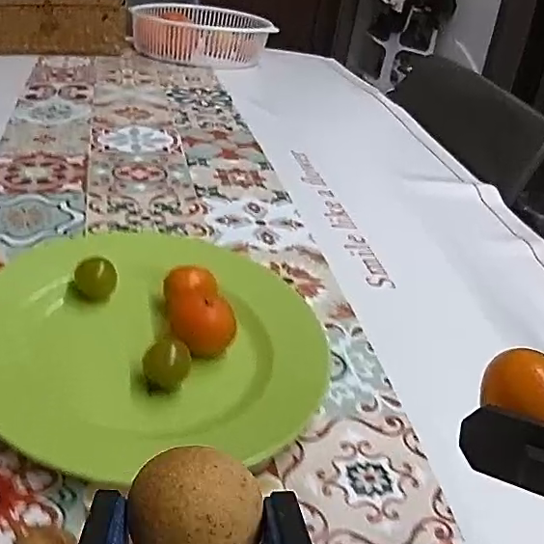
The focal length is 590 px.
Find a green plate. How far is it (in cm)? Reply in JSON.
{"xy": [47, 366], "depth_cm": 33.5}
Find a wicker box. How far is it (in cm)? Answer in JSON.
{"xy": [15, 21], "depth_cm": 86.6}
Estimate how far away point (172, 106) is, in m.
0.726
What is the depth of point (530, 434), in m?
0.131
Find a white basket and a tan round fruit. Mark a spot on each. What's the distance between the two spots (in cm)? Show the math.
White basket: at (187, 35), depth ≈ 89.1 cm
Tan round fruit: at (192, 504), depth ≈ 10.4 cm
Offset in the image plane ≈ 56.6 cm
Depth offset = 89.1 − 10.4 = 78.7 cm
Total distance = √(offset in the image plane² + depth offset²) = √(56.6² + 78.7²) = 96.9 cm
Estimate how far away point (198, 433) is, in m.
0.303
